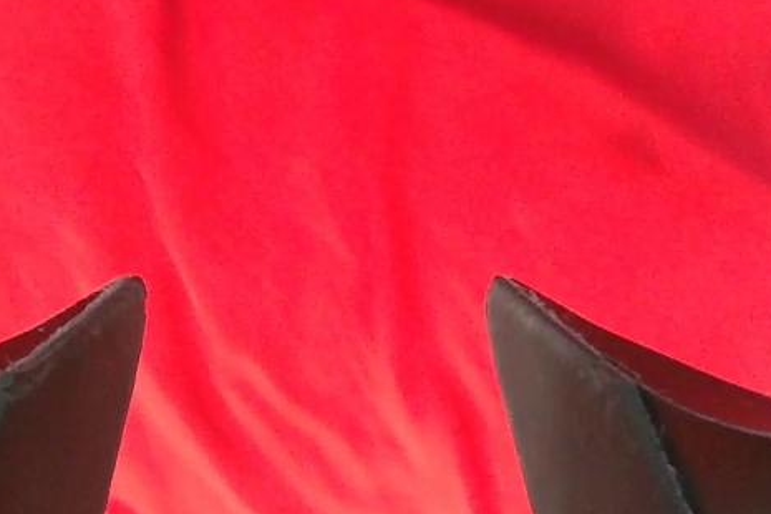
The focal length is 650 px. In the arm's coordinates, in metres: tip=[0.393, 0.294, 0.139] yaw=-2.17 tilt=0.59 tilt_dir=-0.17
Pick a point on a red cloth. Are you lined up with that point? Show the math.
Red cloth: pixel (327, 65)
Spot straight below the gripper: (400, 157)
Error right in the picture ≈ -0.029 m
Error up in the picture ≈ 0.036 m
Picture right, in the arm's axes = (cos(yaw), sin(yaw)) = (cos(-2.17), sin(-2.17)) = (-0.564, -0.826)
Picture up, in the arm's axes = (-sin(yaw), cos(yaw)) = (0.826, -0.564)
Move = error right × picture right + error up × picture up = -0.029 × (-0.564, -0.826) + 0.036 × (0.826, -0.564) = (0.046, 0.004) m
New position = tip + move = (0.393, 0.294) + (0.046, 0.004) = (0.439, 0.298) m
Length of the move = √(0.046² + 0.004²) = 0.046 m
Lined up (within 0.02 m)? 0.046 ≥ 0.02, so no
